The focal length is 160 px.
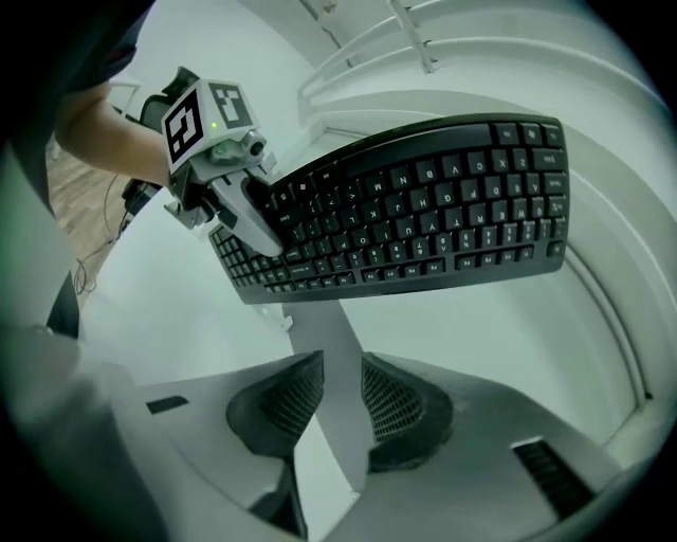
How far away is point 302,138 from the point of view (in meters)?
1.814

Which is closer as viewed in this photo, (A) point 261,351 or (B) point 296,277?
(B) point 296,277

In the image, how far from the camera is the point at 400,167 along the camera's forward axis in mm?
113

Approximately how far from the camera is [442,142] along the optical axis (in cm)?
9.6

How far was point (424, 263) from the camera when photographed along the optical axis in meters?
0.133

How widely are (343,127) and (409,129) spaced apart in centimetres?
199.3

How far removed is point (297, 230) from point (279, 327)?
0.450 meters

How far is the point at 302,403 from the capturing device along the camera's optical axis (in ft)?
0.223

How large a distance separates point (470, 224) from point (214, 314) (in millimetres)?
543

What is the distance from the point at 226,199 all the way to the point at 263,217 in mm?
40

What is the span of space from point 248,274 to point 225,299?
31.1 cm

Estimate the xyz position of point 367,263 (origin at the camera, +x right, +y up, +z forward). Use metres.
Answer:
(0.029, 0.008, 0.146)

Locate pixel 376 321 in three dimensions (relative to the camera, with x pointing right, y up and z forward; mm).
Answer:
(157, -199, 613)

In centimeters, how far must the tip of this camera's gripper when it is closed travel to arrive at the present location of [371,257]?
8.5

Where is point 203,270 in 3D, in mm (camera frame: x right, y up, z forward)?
(-417, 3, 417)

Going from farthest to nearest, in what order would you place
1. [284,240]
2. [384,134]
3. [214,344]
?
[214,344] → [284,240] → [384,134]

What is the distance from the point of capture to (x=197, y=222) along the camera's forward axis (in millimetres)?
142

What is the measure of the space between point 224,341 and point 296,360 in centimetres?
41.3

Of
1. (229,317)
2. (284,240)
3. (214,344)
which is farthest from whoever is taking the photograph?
(229,317)

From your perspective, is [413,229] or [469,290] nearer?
[413,229]

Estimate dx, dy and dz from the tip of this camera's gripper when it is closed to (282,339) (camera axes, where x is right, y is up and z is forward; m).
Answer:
(-0.170, -0.171, 0.385)

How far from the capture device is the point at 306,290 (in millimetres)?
183

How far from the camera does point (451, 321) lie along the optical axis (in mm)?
467

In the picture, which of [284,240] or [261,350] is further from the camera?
[261,350]

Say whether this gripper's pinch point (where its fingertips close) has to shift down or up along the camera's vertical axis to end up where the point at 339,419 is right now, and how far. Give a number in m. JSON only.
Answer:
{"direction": "down", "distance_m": 0.340}

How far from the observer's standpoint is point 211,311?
14.44 inches

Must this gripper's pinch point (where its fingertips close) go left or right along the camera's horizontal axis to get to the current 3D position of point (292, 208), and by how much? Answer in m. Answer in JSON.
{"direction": "left", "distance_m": 0.036}
